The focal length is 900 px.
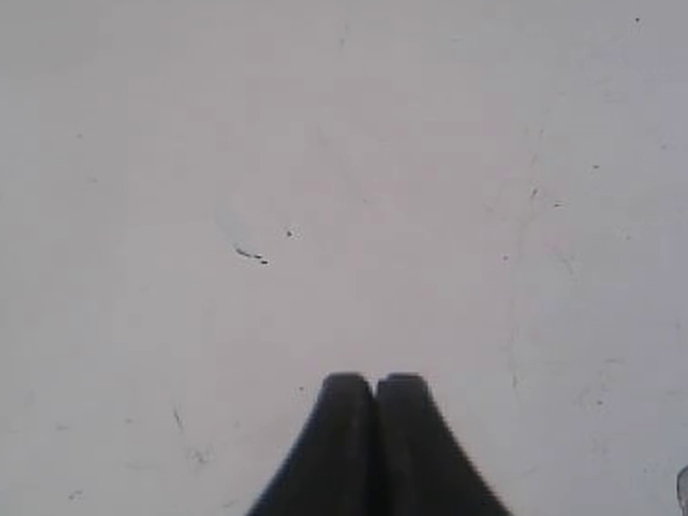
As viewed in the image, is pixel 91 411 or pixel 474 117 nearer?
pixel 91 411

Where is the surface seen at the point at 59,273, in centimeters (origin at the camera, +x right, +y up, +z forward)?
(-9.8, -0.5, 31.7)

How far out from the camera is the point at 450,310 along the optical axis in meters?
0.295

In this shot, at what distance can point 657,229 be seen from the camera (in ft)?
1.042

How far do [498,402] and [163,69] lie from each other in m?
0.231

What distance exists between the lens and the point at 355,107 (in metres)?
0.382

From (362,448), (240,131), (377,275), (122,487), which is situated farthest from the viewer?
(240,131)

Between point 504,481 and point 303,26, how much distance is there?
0.262 meters

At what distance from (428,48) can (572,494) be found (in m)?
0.234

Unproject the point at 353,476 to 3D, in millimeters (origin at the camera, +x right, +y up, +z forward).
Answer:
(1, -21, 91)

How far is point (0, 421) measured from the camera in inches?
10.74

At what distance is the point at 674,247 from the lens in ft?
1.018

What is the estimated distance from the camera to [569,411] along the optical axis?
26.4 cm

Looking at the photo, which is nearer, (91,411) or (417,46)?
(91,411)

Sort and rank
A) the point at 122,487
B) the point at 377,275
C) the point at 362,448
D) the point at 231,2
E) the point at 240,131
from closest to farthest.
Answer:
the point at 362,448 → the point at 122,487 → the point at 377,275 → the point at 240,131 → the point at 231,2

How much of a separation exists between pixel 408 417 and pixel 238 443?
16.6 cm

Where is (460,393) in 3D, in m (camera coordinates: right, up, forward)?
(0.034, -0.040, 0.270)

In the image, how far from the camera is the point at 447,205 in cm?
33.3

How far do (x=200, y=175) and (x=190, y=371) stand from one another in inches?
3.82

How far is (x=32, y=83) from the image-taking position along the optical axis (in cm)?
40.7

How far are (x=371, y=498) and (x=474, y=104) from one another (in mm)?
307

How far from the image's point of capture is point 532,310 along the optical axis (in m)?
0.293

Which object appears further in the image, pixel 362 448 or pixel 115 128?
pixel 115 128
